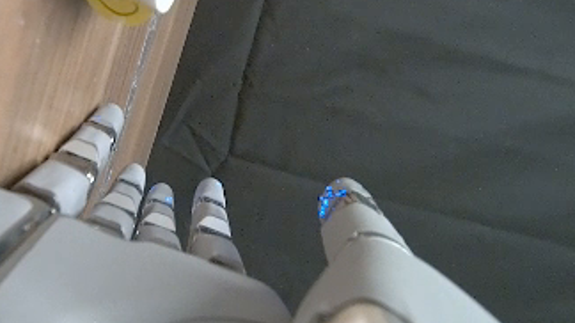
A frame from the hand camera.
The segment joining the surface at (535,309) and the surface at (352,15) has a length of 42.9 cm.
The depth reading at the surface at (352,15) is 53.2 cm.
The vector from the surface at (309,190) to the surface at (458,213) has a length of 19.0 cm.
